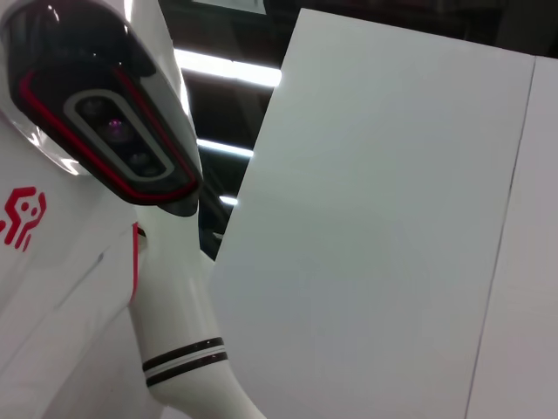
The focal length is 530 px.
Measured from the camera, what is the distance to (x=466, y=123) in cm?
82.3

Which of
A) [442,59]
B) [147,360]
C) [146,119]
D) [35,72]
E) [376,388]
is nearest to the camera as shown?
[35,72]

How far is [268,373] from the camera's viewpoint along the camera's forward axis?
752mm

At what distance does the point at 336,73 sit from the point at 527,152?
12.58 inches

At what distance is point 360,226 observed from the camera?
797mm

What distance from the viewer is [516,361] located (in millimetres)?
714

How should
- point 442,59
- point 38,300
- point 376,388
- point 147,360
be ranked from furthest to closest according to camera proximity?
1. point 442,59
2. point 376,388
3. point 147,360
4. point 38,300

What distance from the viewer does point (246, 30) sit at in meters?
3.509

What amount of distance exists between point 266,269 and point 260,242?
43mm

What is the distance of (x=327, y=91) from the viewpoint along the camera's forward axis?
866 millimetres

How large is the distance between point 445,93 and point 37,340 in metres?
0.720

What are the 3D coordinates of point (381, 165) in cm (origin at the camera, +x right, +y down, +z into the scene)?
(15.0, -7.1, 82.1)

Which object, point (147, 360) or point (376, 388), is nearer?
point (147, 360)

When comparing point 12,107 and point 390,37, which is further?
point 390,37

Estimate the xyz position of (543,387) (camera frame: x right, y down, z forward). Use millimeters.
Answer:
(339, 231, 699)

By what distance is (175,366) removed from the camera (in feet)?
1.440

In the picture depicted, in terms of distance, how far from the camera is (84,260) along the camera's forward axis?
318mm

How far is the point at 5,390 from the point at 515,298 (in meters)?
0.659

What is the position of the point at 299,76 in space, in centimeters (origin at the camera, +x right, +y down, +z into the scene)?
(2.4, -22.4, 88.0)

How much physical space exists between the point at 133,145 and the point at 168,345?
238mm

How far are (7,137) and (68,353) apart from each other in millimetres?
153

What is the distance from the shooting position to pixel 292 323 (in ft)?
2.520
